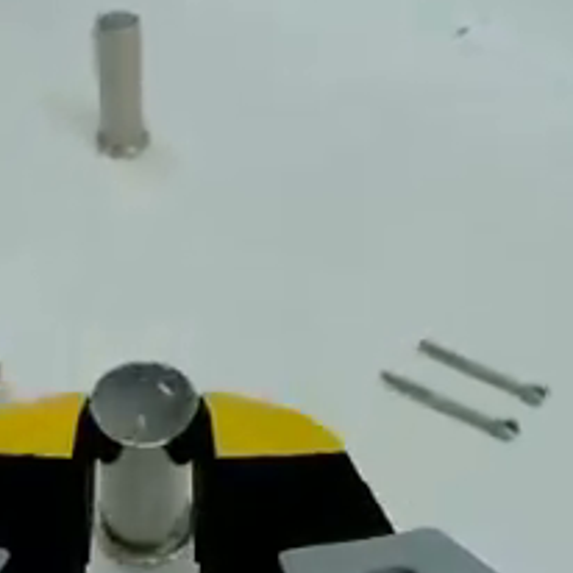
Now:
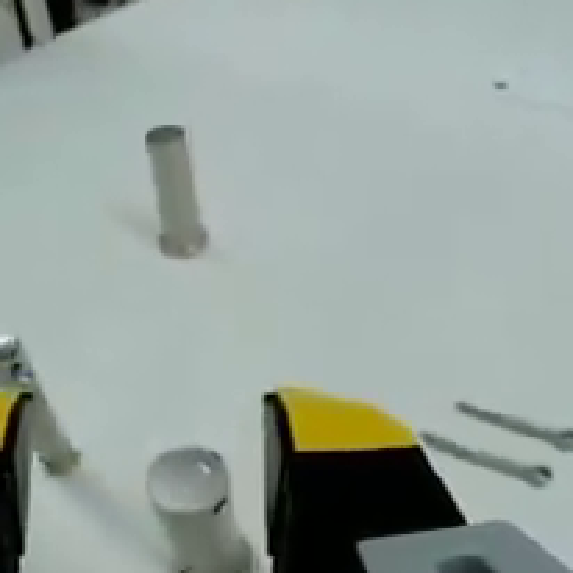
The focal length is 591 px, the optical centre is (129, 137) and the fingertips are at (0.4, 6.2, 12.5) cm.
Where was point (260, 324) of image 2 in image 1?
[203, 236]
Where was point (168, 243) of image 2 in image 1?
[106, 142]
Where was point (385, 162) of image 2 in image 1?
[340, 87]
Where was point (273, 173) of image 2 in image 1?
[222, 83]
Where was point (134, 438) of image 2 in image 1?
[67, 349]
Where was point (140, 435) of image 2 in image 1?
[73, 346]
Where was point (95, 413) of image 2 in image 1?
[19, 316]
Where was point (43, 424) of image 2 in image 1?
out of view
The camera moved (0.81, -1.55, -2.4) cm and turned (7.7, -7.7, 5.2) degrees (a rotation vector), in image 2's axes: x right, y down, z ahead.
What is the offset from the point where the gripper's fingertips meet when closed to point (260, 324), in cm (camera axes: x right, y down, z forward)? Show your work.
In image 1: (203, 236)
Lens distortion: too large to triangulate
Depth ≈ 24.1 cm
Right of the camera ≈ 5.6 cm
Down from the camera ≈ 8.0 cm
From the fingertips = (right, down, depth) − fingertips = (5.6, 8.0, 24.1) − (0.4, 6.2, 12.5) = (5.2, 1.8, 11.6) cm
If I closed now, would that point be between the fingertips? no
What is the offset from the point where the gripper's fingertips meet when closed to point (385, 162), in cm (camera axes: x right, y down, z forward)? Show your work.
In image 1: (340, 87)
Lens distortion: too large to triangulate
Depth ≈ 33.0 cm
Right of the camera ≈ 15.3 cm
Down from the camera ≈ 1.5 cm
From the fingertips = (right, down, depth) − fingertips = (15.3, 1.5, 33.0) − (0.4, 6.2, 12.5) = (14.9, -4.7, 20.5) cm
If I closed now, would that point be between the fingertips? no
